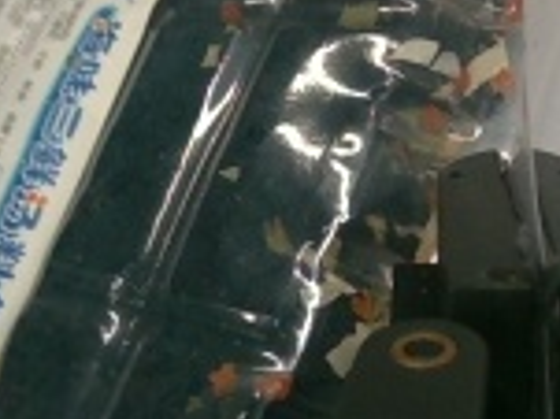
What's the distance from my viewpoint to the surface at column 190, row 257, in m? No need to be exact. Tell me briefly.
It's about 0.13 m away.
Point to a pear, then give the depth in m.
There isn't a pear in this view.
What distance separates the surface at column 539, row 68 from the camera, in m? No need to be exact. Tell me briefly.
Roughly 0.13 m from the viewpoint.
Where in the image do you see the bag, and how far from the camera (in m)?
column 116, row 190, 0.14 m
